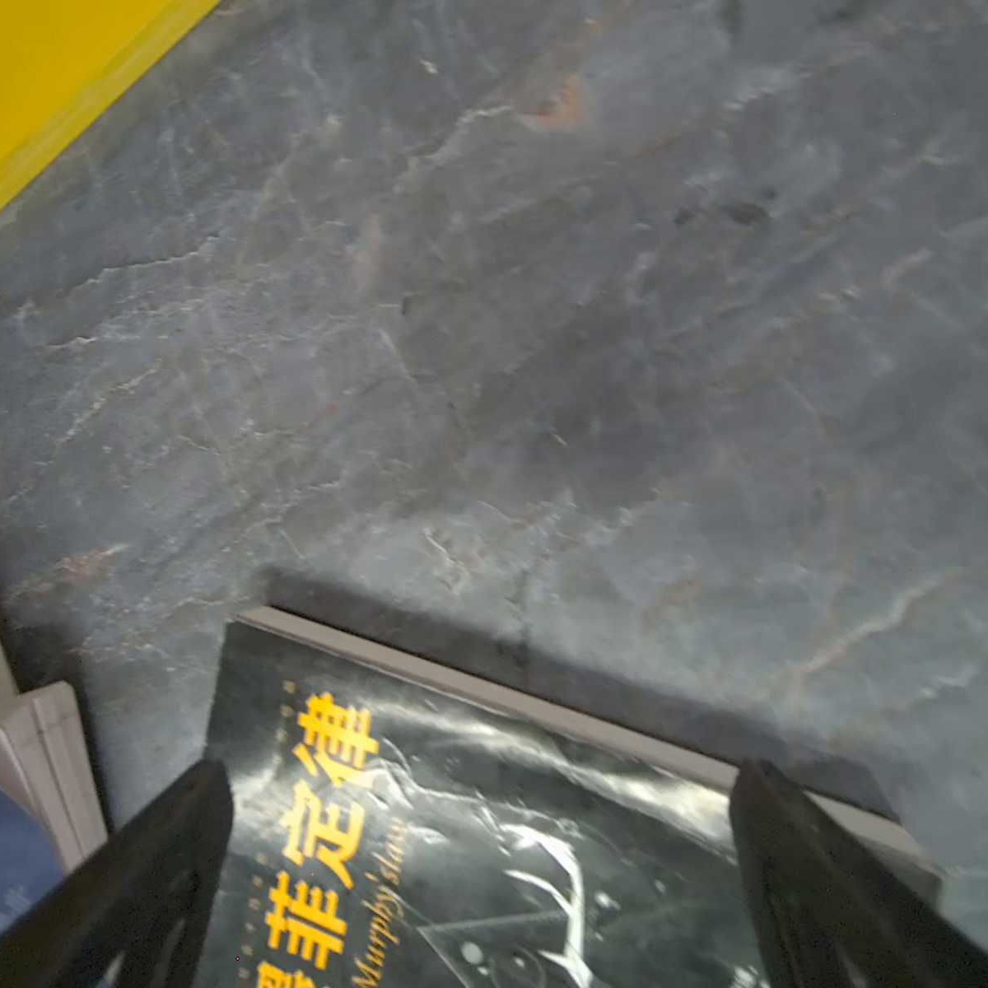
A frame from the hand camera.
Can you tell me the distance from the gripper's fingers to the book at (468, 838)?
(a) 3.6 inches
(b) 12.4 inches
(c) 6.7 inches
a
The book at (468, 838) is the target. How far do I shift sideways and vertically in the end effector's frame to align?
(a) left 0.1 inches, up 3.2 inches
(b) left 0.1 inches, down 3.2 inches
b
